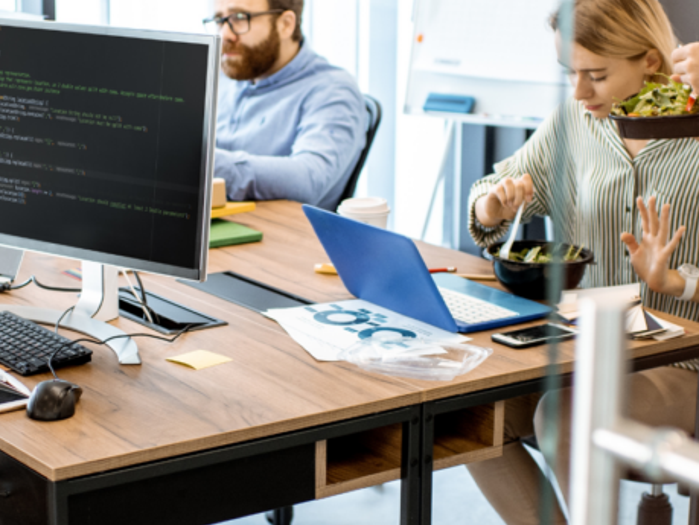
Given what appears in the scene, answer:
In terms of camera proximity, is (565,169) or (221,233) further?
(221,233)

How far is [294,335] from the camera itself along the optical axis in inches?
85.7

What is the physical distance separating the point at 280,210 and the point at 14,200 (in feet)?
3.02

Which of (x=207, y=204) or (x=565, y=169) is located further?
(x=207, y=204)

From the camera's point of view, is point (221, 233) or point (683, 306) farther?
point (221, 233)

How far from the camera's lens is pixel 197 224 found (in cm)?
206

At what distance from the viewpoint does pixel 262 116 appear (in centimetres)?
341

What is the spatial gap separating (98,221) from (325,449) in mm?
514

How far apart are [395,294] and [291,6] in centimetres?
136

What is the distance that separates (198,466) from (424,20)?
2.67 m

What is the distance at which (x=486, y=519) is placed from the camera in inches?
128

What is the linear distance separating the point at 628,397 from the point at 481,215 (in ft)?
6.26

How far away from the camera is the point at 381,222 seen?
2.57 m

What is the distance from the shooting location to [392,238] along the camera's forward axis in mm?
2113

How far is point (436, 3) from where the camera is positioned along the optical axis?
13.8ft

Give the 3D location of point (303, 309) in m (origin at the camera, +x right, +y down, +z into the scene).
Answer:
(-0.07, 0.07, 2.31)

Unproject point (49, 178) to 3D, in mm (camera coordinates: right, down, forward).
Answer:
(-448, -125, 2182)

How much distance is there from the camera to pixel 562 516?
31.1 inches

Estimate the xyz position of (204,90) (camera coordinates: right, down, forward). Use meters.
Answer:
(-0.20, -0.24, 2.03)

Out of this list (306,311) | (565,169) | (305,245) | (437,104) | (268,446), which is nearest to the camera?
(565,169)

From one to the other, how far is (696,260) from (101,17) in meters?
3.38

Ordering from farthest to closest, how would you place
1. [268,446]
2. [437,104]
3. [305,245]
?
[437,104] → [305,245] → [268,446]

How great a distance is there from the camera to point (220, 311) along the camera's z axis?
2.33 meters
